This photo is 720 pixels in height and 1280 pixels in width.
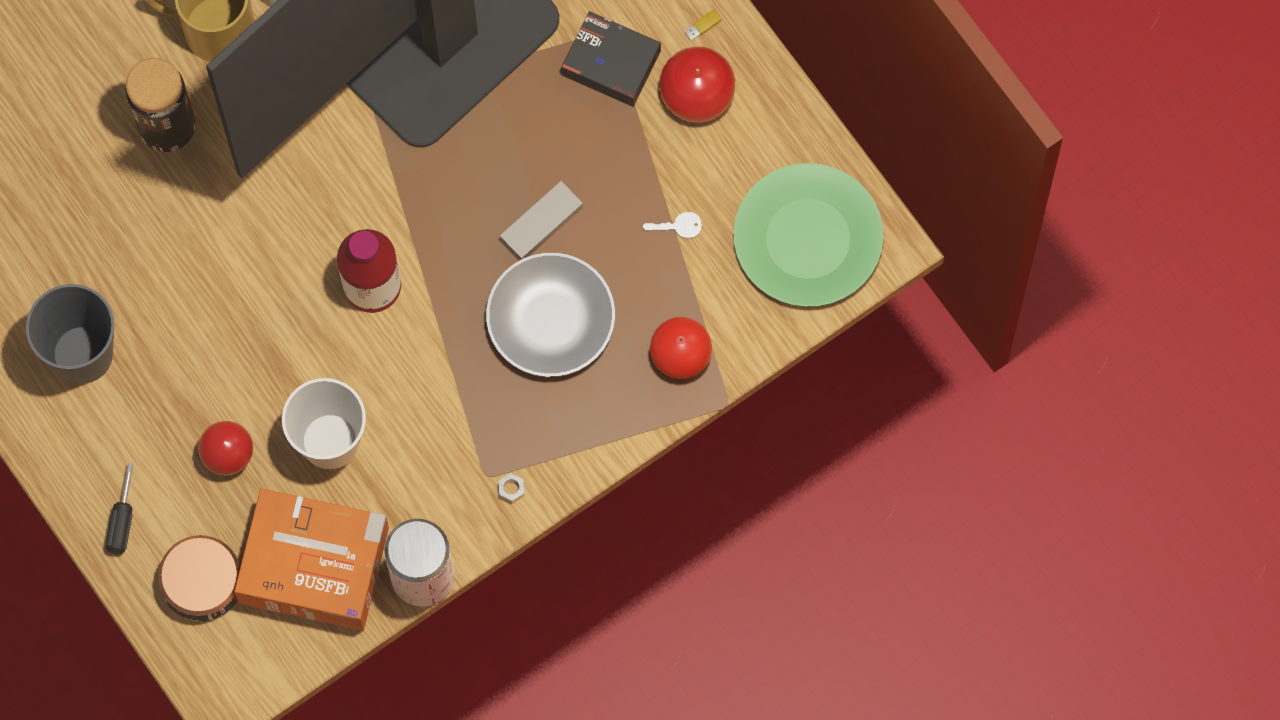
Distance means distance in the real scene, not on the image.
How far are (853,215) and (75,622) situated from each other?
1157 millimetres

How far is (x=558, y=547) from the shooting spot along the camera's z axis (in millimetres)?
5713

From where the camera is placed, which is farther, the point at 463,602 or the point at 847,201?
the point at 463,602

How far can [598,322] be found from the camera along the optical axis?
5079mm

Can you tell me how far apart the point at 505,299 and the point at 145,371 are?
0.384 m

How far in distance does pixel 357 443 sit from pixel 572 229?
342 millimetres

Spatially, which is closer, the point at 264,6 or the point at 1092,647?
the point at 264,6

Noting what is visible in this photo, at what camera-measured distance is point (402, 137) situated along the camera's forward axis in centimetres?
513.6

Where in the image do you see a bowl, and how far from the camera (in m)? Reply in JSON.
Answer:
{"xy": [550, 314], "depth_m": 5.088}

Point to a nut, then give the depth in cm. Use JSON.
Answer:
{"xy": [508, 480], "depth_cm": 503.6}

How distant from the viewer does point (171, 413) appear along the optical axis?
16.629ft

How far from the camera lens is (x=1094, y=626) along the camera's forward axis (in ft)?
18.643

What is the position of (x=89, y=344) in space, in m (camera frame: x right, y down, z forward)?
(-0.577, -0.016, 5.085)

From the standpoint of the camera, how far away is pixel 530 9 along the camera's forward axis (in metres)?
5.172

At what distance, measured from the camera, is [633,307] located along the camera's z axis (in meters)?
5.093

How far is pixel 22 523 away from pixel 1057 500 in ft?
4.008

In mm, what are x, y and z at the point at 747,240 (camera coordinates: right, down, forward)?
(113, -126, 5099)

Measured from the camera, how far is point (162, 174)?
5138mm
